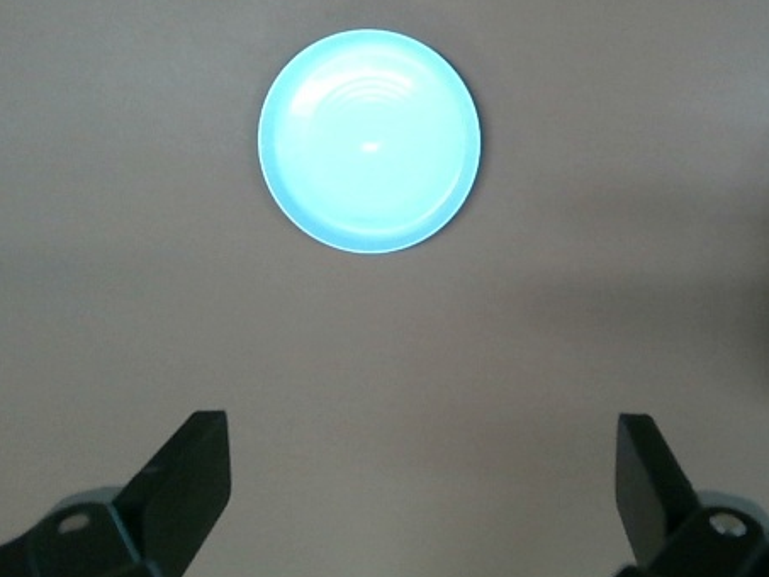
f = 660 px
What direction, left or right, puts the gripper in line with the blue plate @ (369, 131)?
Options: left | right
left
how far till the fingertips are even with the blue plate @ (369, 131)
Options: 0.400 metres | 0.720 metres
0.400 metres
